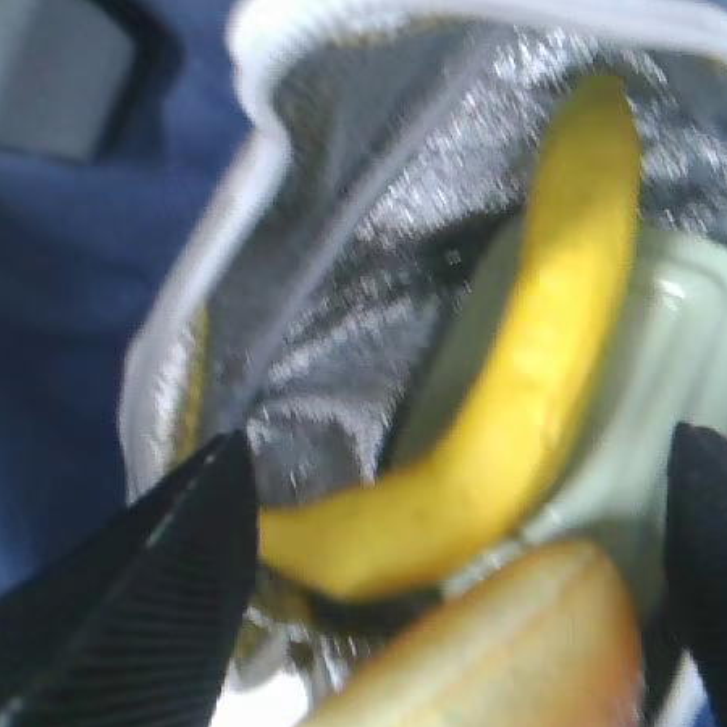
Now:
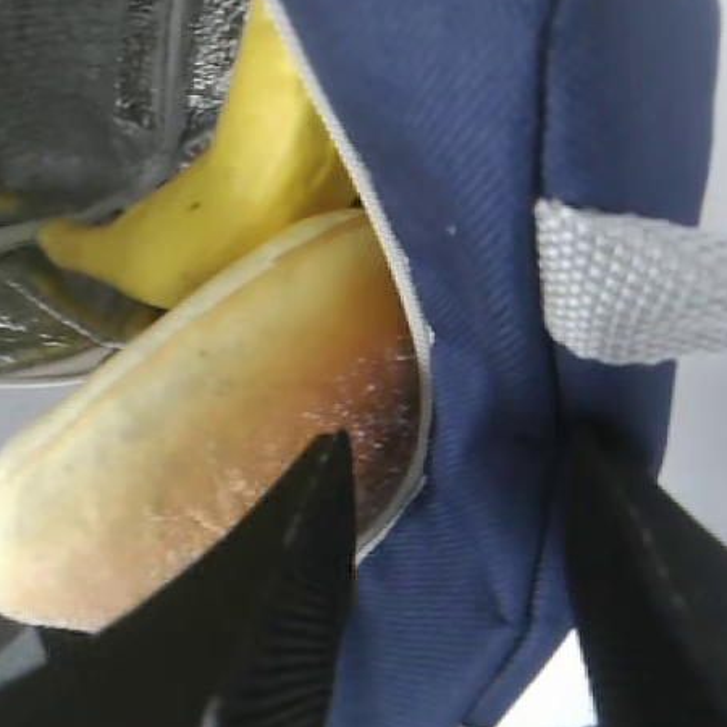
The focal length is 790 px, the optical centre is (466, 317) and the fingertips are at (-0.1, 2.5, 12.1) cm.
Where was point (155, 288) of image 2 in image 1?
[351, 586]
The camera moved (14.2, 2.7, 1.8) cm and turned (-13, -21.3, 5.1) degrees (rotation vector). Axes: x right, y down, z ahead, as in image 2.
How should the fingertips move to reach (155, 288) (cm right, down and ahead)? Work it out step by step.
In image 1: (351, 586)
Lens distortion: small
Corrected for the turn = (351, 586) rotated by (13, 21.3, -5.1) degrees = (664, 395)
Disparity in x = 664 − 155 = 509 px
Pixels from centre = 664 − 466 = 198 px
Depth = (focal length × move right − pixels from centre × move ahead) / disparity = (790 × 14.2 − 198 × 1.8) / 509 = (11218 − 356.4) / 509 = 10861.6 / 509 = 21.3 cm
Right of the camera = (x − centre x) × depth / focal length = (155 − 466) × 21.3 / 790 = -8.4 cm
Down from the camera = (y − centre y) × depth / focal length = (288 − 317) × 21.3 / 790 = -0.8 cm
Offset = (right, down, depth) − fingertips = (-8.4, -0.8, 21.3) − (-0.1, 2.5, 12.1) = (-8.3, -3.3, 9.2) cm
Between the fingers? no
